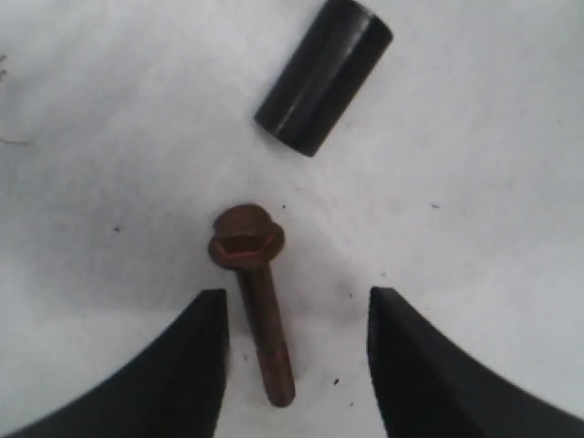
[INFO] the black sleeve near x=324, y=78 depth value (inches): 4.1
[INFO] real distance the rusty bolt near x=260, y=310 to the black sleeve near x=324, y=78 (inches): 2.6
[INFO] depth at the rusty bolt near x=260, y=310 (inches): 5.1
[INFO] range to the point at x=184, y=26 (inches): 4.1
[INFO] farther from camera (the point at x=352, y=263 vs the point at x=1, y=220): point at x=352, y=263
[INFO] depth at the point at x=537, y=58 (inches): 5.3
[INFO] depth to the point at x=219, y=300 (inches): 4.2
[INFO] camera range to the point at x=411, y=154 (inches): 5.3
